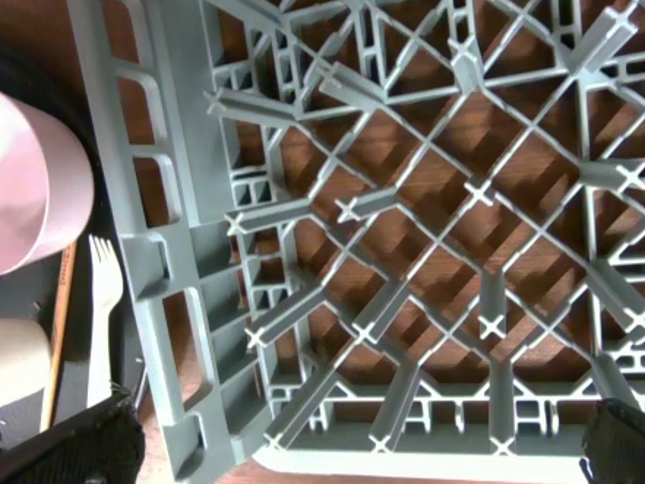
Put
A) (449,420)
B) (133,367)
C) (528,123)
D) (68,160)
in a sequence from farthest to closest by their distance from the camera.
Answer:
(133,367) → (68,160) → (449,420) → (528,123)

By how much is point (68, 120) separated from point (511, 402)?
0.342 m

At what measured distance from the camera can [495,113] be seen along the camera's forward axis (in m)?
0.256

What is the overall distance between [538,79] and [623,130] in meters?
0.049

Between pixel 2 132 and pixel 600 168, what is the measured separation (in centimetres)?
38.7

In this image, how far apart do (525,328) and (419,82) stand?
155 mm

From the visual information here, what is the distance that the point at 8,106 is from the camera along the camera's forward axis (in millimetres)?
325

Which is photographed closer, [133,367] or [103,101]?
[103,101]

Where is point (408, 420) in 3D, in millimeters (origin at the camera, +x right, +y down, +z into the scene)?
(54, 111, 289)

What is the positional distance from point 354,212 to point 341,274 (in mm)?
114

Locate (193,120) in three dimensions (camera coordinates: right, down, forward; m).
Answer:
(-0.071, -0.068, 0.275)

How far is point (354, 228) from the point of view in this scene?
0.978 feet

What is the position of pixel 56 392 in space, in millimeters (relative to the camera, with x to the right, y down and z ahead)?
(-221, 126, 414)

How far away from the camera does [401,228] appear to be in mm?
287

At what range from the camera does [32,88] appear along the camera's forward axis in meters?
0.361

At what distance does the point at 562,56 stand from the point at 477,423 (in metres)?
0.215

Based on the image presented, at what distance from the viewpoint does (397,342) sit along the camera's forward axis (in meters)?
0.301

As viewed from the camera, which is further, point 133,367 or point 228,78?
point 133,367

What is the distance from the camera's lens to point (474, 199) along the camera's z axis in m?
0.251

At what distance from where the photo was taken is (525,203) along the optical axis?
10.18 inches

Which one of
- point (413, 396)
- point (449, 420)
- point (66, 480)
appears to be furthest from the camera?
point (449, 420)

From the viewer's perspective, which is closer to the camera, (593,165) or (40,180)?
(593,165)

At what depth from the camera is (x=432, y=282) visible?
28.6cm
